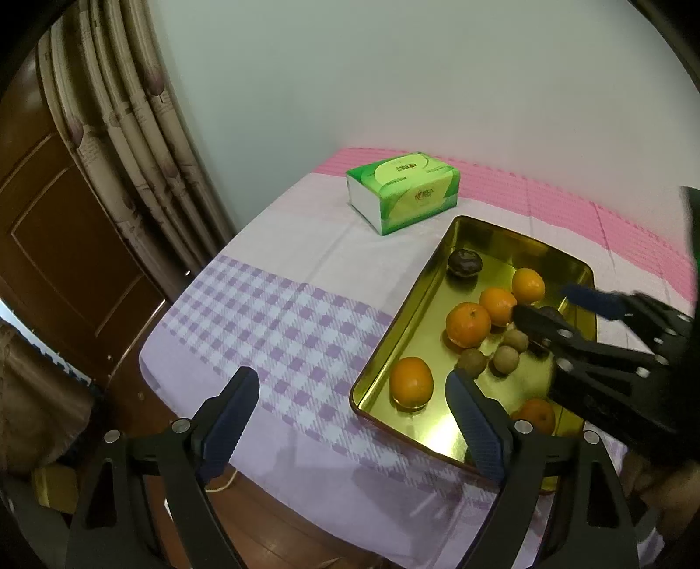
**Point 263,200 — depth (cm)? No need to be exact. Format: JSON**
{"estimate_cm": 87}

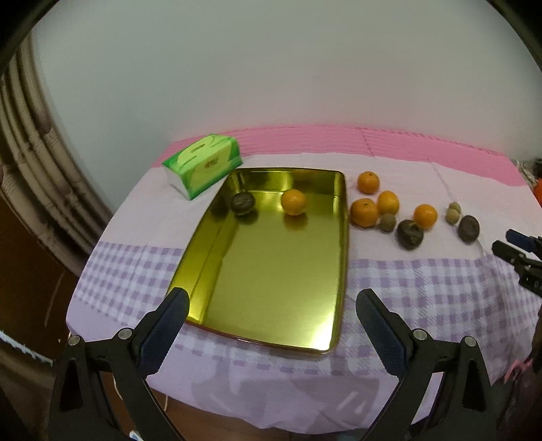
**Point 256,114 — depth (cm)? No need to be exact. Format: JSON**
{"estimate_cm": 49}

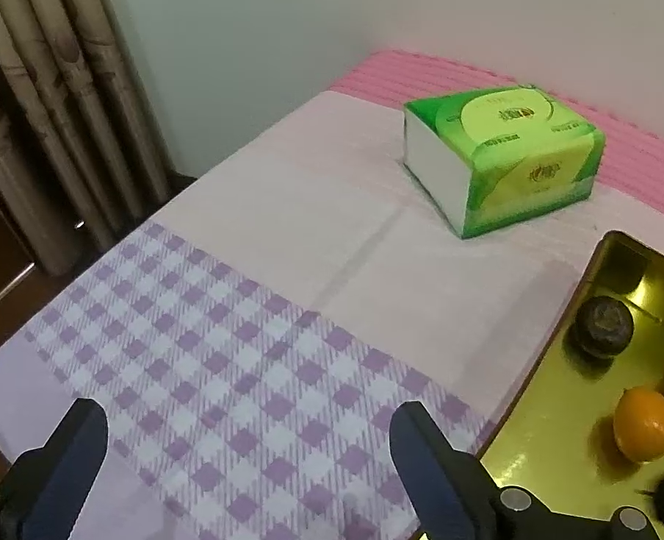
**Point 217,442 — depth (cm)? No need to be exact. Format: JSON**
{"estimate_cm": 22}

